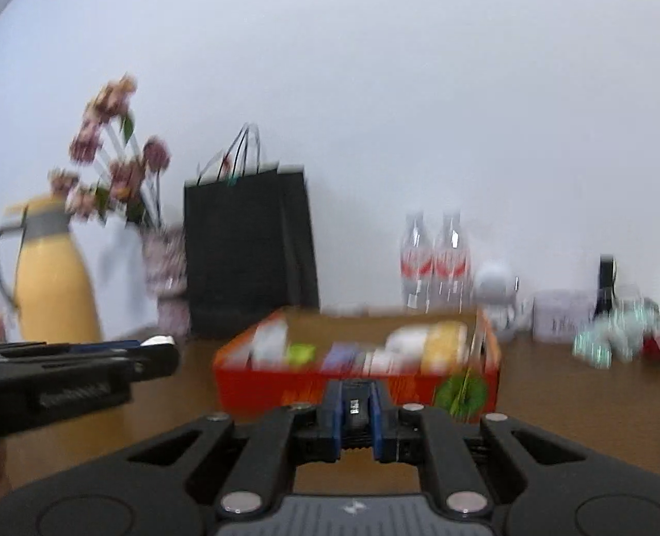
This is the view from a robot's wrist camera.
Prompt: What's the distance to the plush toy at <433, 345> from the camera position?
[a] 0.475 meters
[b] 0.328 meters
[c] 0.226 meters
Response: [a]

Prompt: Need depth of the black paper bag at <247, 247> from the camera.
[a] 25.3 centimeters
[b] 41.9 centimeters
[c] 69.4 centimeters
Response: [c]

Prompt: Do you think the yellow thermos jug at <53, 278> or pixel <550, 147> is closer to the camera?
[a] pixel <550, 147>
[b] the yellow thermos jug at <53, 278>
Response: [b]

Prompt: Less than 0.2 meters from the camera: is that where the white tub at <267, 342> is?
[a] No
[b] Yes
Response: [a]

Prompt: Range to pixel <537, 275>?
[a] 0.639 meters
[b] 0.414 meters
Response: [a]

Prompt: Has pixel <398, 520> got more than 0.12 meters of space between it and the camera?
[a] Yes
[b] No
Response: [b]

